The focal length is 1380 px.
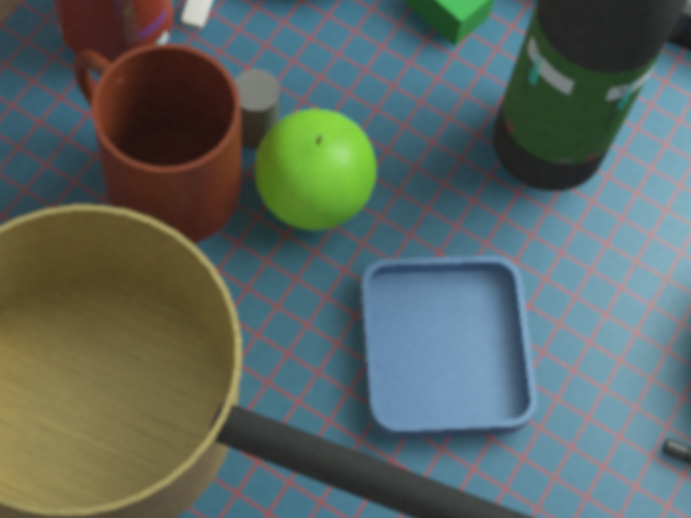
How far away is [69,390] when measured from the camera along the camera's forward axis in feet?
2.665

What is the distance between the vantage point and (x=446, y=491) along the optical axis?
690mm

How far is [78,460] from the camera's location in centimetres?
79.6

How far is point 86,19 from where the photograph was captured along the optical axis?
847mm

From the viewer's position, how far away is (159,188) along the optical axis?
0.779 m

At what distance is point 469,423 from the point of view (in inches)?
31.79

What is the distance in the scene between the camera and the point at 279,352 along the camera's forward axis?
0.834 metres

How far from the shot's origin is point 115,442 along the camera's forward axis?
2.632 feet
